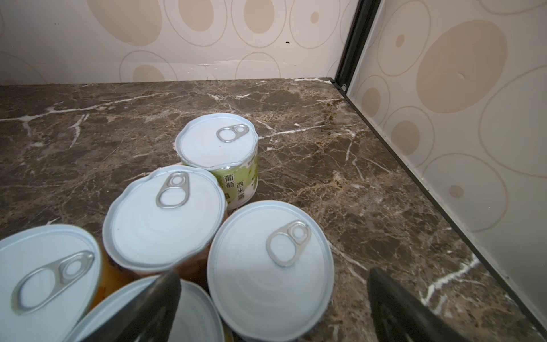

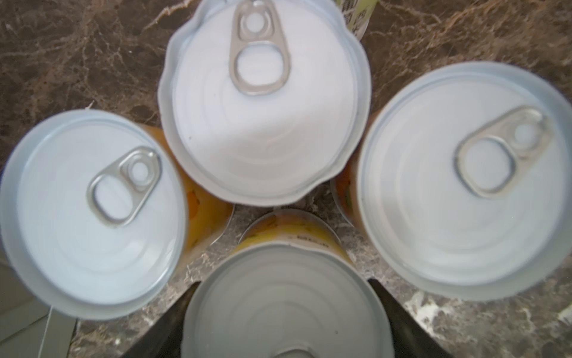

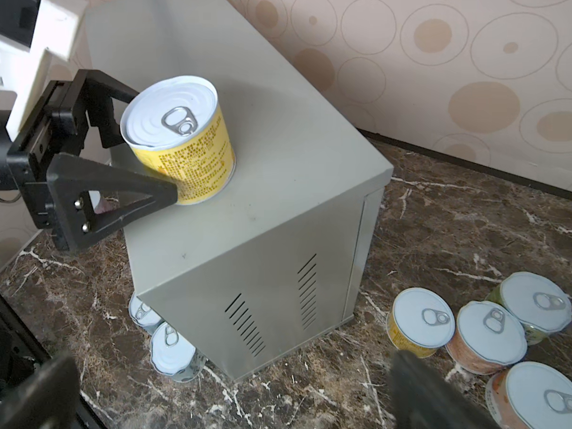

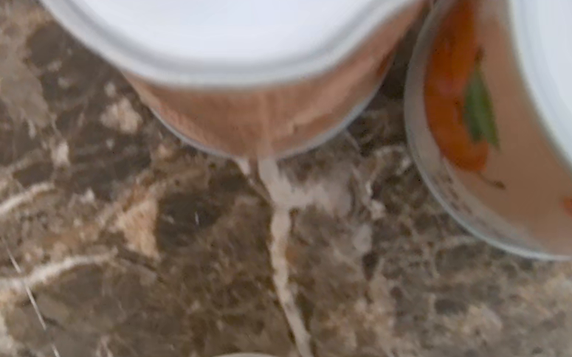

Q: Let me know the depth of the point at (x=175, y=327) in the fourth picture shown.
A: 12.9 centimeters
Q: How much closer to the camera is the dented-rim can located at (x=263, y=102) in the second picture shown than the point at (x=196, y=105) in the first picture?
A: 24.8 centimeters
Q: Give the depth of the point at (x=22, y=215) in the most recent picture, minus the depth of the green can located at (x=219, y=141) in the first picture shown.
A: -4.6 centimeters
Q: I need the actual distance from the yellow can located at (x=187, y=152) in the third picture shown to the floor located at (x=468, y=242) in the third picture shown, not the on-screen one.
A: 55.1 centimeters
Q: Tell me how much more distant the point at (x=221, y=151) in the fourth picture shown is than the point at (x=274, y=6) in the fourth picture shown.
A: 5.1 centimeters
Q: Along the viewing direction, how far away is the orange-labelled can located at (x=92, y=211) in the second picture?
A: 7.7 centimeters
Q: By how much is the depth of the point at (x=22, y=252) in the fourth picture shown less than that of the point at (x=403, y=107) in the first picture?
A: 20.8 centimeters
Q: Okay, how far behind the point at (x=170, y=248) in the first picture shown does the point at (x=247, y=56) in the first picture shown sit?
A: 29.1 centimeters
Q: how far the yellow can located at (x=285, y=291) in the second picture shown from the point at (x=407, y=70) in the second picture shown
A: 13.7 centimeters
